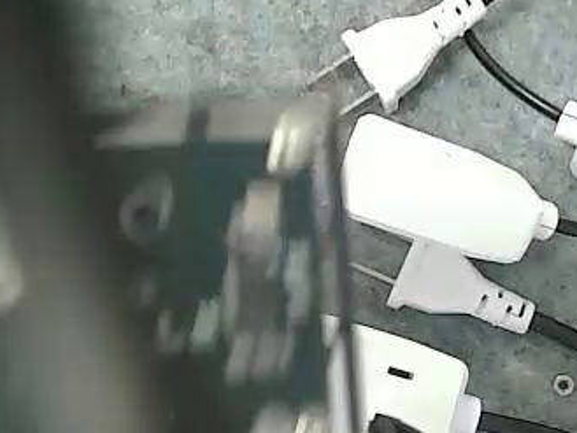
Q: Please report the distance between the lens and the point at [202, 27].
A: Around 238 mm
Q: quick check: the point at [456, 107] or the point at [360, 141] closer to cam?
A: The point at [360, 141]
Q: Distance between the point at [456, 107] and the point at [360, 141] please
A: Around 46 mm
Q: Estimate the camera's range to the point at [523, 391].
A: Around 217 mm
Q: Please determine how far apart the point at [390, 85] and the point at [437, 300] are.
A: Around 60 mm
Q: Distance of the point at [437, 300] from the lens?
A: Around 214 mm
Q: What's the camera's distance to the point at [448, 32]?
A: Around 219 mm
